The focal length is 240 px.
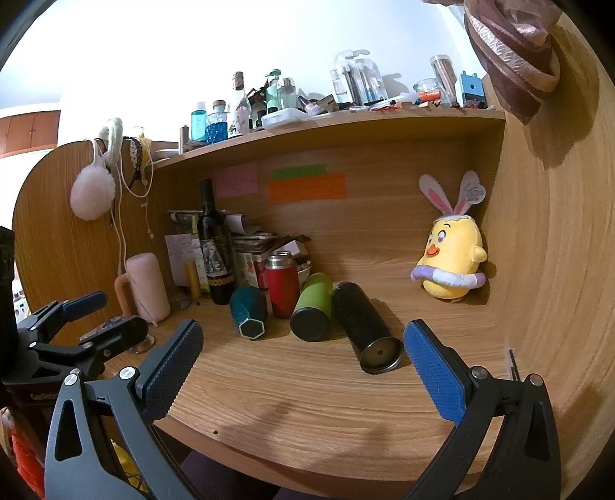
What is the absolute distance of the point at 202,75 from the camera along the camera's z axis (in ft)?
1.975

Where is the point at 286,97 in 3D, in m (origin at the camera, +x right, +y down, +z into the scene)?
(-0.037, -0.346, 0.436)

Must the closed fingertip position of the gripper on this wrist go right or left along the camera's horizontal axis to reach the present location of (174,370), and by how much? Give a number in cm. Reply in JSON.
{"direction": "left", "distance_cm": 5.3}

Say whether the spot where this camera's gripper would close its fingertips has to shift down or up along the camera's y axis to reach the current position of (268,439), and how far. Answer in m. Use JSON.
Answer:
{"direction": "down", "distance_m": 0.163}

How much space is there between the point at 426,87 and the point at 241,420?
631 millimetres

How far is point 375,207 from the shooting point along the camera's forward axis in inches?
21.87

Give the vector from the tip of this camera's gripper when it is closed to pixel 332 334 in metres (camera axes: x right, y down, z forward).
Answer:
(0.050, 0.100, 0.264)

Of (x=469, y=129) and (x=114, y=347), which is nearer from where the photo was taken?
(x=114, y=347)

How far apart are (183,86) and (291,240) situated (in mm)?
728

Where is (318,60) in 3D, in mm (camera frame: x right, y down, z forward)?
(42, -541, 492)

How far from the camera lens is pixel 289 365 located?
12.81 inches

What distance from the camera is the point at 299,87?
0.534m

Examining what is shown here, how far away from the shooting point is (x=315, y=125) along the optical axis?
0.337 m

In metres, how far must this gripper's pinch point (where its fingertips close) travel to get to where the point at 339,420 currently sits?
0.178

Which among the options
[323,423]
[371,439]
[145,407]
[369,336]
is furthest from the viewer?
[369,336]

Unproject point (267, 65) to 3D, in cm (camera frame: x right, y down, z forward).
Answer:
(-10.6, -56.6, 53.7)

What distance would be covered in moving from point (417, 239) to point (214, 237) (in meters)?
0.483

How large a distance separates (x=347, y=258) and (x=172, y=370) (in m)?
0.568

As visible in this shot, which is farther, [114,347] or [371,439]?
[371,439]

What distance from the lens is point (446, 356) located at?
0.073 metres

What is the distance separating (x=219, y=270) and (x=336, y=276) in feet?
1.003

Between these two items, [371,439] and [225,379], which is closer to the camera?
[371,439]

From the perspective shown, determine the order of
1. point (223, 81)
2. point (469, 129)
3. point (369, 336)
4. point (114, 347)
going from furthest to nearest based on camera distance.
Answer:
1. point (223, 81)
2. point (469, 129)
3. point (369, 336)
4. point (114, 347)

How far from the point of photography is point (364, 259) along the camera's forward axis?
603 millimetres

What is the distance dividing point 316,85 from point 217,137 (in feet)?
1.022

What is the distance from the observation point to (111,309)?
1.343 ft

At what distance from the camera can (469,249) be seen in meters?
0.366
